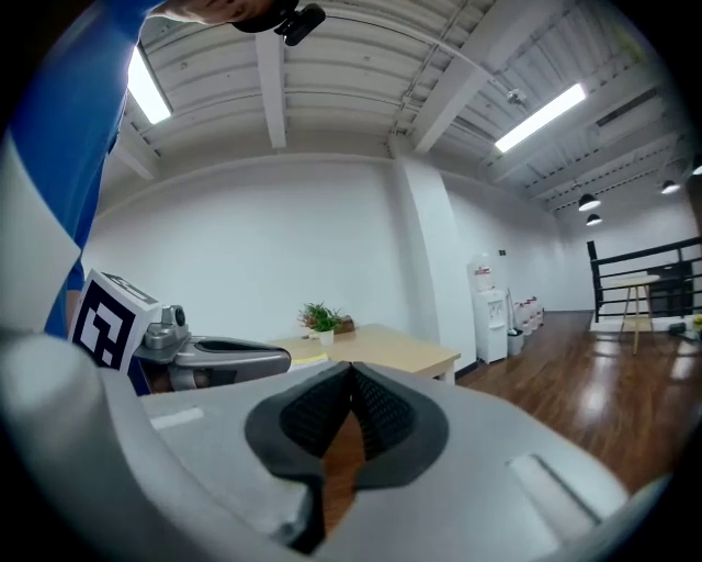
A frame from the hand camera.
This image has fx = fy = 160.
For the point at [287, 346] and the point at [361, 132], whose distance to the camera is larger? point at [361, 132]
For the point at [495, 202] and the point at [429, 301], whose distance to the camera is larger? point at [495, 202]
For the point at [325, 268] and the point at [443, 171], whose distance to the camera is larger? point at [443, 171]
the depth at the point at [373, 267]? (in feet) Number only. 5.5
